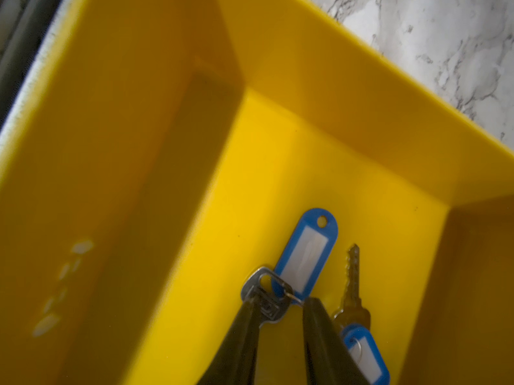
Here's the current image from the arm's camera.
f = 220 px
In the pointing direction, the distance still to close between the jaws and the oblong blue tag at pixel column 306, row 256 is 2.4 centimeters.
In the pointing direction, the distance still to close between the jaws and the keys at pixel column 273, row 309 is 0.9 centimeters.
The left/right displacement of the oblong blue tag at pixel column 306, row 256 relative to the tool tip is 1.5 centimeters right.
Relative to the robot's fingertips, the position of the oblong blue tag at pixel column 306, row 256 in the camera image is higher.
